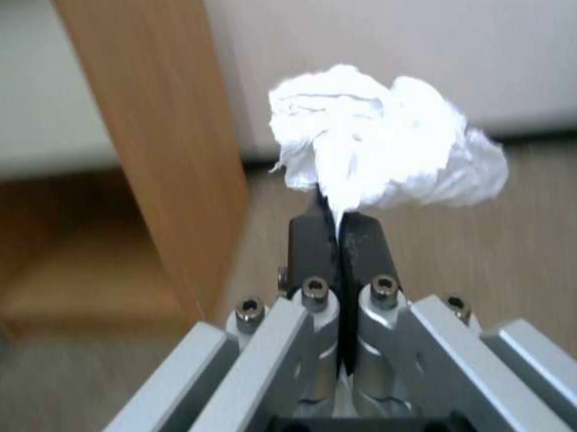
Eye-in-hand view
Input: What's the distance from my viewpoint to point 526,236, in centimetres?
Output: ~50cm
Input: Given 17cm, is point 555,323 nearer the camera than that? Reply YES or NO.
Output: NO
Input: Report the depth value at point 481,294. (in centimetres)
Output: ~45cm
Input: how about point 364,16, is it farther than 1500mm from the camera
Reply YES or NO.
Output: NO
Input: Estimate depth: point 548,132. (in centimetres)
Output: ~64cm
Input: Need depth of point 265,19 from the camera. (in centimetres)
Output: ~67cm
